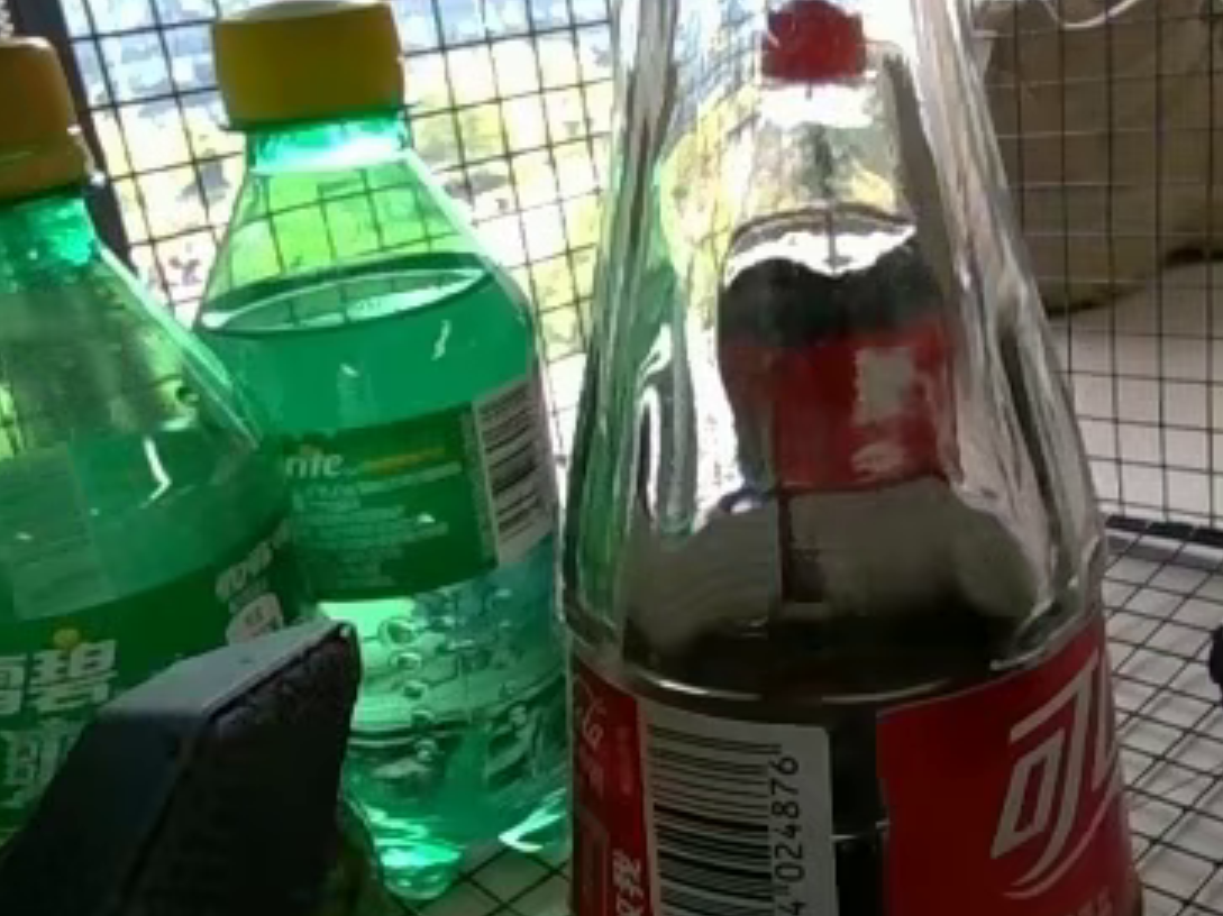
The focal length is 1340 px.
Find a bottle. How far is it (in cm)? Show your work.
Location: (857, 890)
Opposite edges: (567, 569), (1102, 559)
Span in the image = √((1102 - 567)² + (569 - 559)²) = 535 px
Physical span ≈ 4.5 cm
Depth = focal length × physical span / span in the image = 1340 × 4.5 / 535 = 11.3 cm
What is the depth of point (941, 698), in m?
0.102
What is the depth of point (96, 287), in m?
0.175
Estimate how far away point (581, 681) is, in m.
0.116
